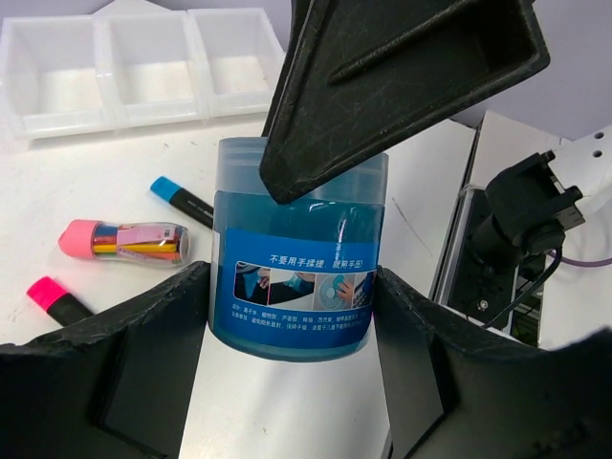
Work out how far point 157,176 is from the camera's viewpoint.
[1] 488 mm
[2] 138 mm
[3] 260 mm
1
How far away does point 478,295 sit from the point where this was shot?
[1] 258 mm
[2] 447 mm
2
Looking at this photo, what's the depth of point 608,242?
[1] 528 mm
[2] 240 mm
1
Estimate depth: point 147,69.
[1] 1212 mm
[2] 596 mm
2
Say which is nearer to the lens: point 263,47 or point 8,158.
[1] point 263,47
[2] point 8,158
2
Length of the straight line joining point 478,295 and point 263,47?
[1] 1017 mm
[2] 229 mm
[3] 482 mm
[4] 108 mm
3
